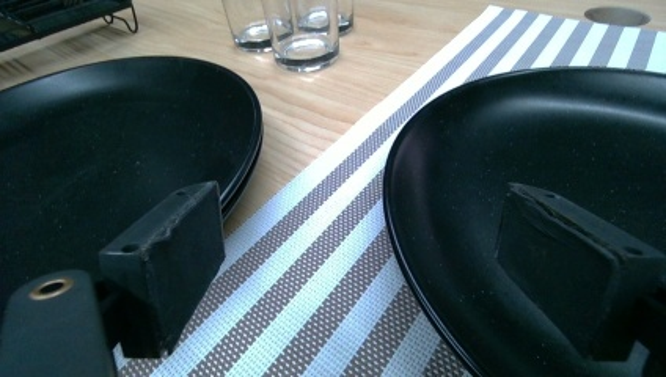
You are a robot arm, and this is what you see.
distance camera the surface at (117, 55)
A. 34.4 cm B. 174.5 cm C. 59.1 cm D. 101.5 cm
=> A. 34.4 cm
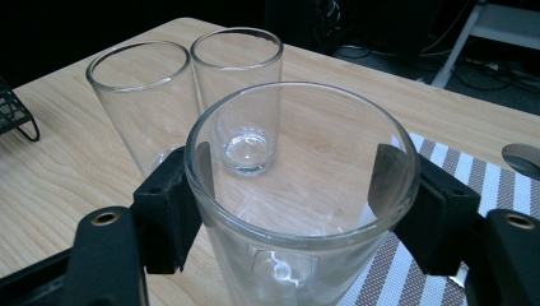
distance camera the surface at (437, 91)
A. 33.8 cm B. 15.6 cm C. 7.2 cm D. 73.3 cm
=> A. 33.8 cm
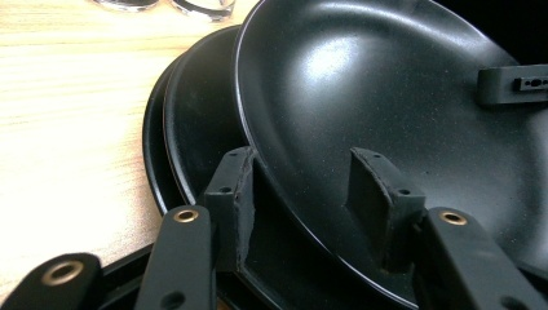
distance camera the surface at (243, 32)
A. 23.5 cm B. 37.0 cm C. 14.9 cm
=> C. 14.9 cm
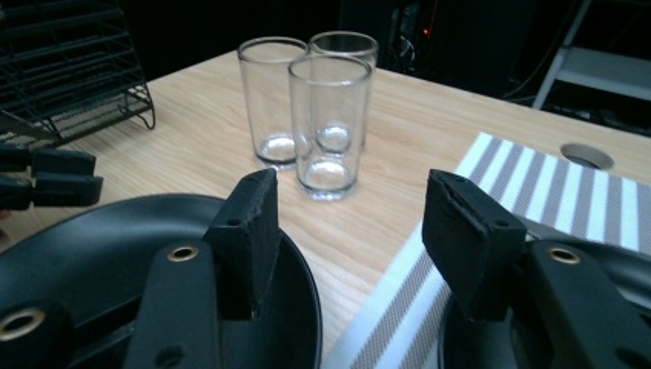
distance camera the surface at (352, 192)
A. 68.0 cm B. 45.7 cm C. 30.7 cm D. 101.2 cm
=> C. 30.7 cm
